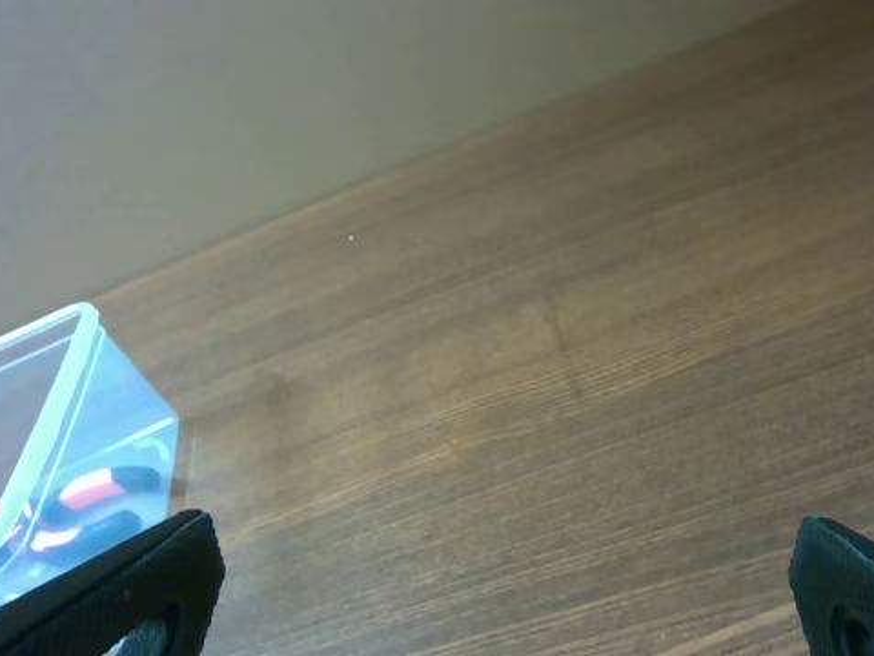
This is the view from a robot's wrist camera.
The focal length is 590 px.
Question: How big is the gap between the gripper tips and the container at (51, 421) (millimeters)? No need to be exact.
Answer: That's about 273 millimeters.

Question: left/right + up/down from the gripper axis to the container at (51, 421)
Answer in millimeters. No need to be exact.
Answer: The gripper should go 211 millimeters to the left and 81 millimeters down.

